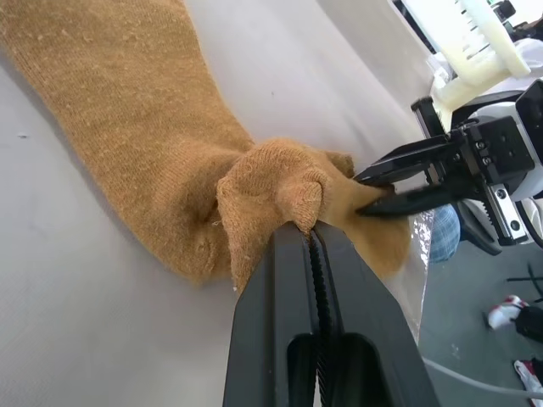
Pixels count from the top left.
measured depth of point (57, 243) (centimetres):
9.9
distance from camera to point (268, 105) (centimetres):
19.8
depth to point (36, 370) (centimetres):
8.4
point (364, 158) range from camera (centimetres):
24.4
